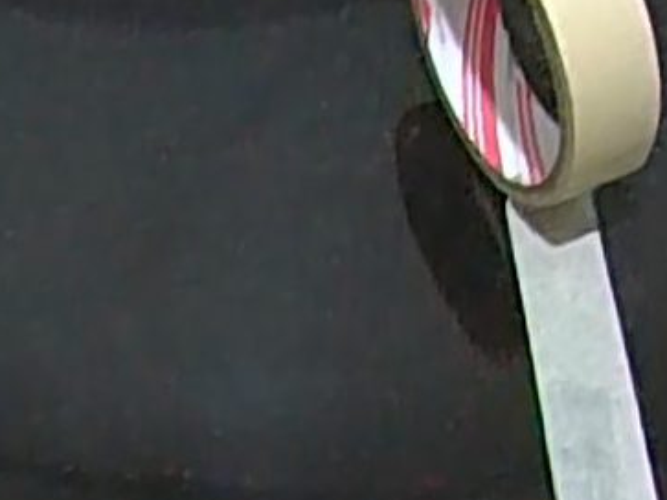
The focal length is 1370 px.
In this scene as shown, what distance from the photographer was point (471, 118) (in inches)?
15.79

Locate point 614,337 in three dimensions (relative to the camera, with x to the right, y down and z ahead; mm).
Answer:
(74, 23, 362)

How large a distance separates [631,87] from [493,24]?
0.06 metres

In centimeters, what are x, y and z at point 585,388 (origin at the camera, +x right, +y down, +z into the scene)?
(6.4, 3.5, 35.4)

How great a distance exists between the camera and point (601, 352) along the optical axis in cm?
35.8

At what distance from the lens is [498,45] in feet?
1.27

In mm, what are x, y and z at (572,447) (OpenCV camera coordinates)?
(60, 49, 346)

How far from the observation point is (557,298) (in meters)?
0.37

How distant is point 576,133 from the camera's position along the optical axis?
0.34 meters

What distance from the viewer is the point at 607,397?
1.158ft

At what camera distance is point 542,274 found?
378 mm

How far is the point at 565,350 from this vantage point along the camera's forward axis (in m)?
0.36

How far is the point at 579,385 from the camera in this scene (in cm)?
35.4
